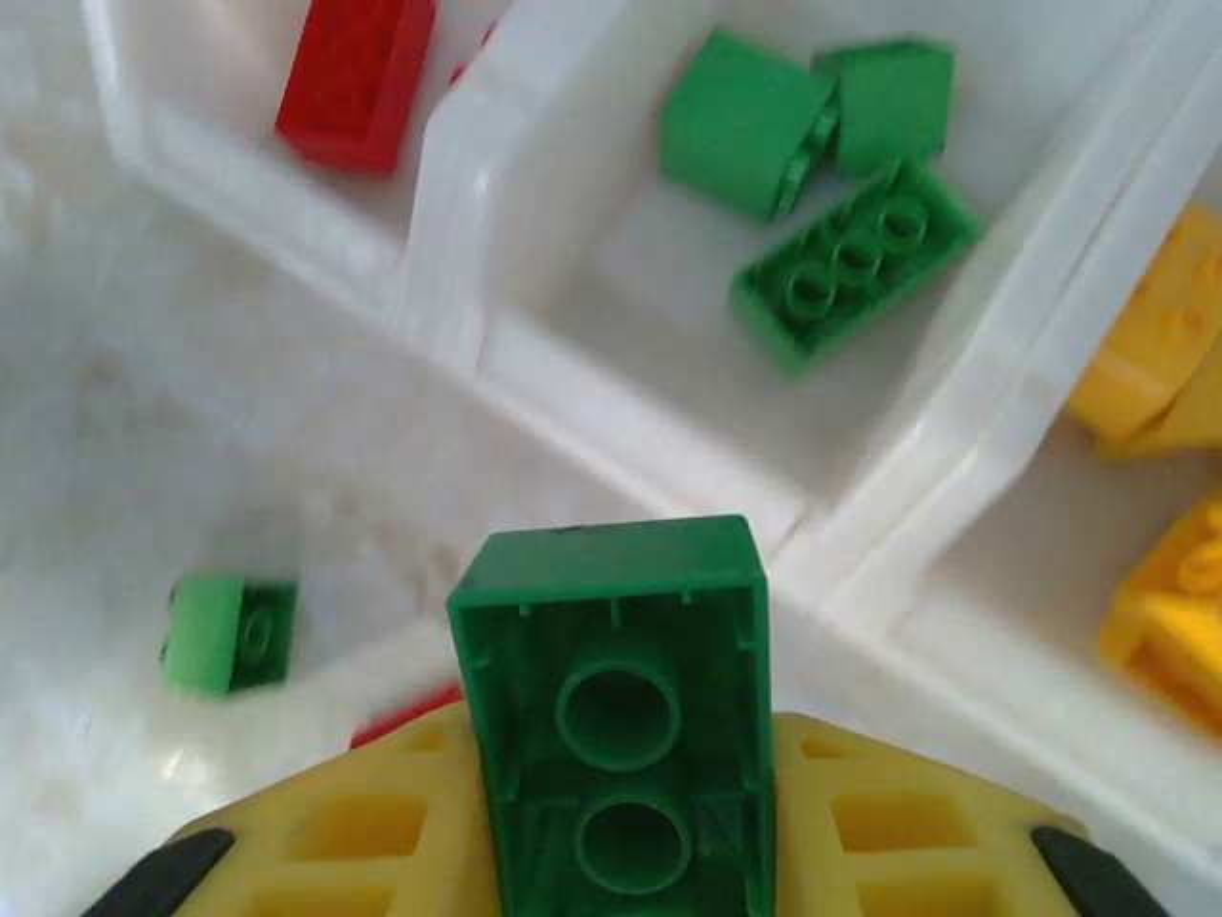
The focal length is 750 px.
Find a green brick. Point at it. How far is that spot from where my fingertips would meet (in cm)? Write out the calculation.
Where the fingertips would meet: at (616, 750), depth ≈ 9.3 cm
Green brick: at (613, 640), depth ≈ 8.0 cm
Forward = object depth - fingertip depth = 8.0 - 9.3 = -1.3 cm
Right of the fingertips ≈ 0.0 cm
Down from the fingertips ≈ -1.7 cm
Total distance = √(forward² + right² + down²) = √((-1.3)² + 0.0² + (-1.7)²) = 2.1 cm
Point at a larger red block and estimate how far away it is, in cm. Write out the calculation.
Location: (350, 94)
Opposite edges: (294, 61), (416, 93)
Span in the image = √((416 - 294)² + (93 - 61)²) = 126 px
Physical span ≈ 3.7 cm
Distance = focal length × physical span / span in the image = 750 × 3.7 / 126 = 22.0 cm
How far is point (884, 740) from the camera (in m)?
0.210
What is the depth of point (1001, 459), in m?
0.143
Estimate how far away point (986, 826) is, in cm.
6.6
